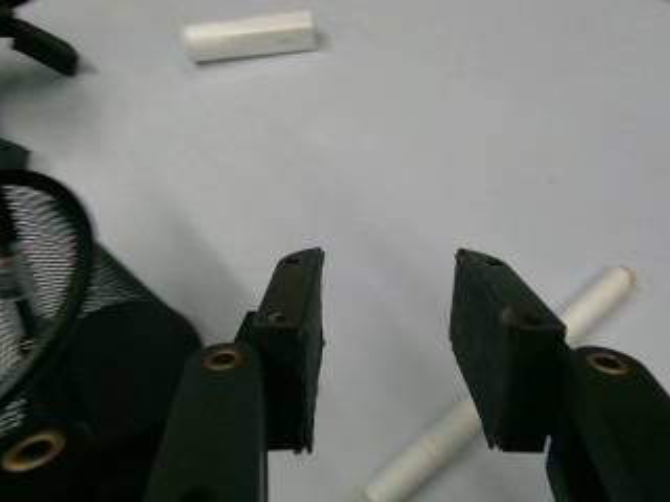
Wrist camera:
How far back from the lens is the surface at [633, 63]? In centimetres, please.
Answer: 27.0 cm.
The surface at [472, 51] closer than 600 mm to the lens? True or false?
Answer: True.
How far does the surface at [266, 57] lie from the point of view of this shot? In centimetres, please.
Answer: 31.6 cm.
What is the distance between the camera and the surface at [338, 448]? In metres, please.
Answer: 0.182 m.
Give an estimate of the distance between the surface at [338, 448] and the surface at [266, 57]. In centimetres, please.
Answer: 25.7 cm.
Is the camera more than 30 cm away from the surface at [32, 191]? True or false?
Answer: False.
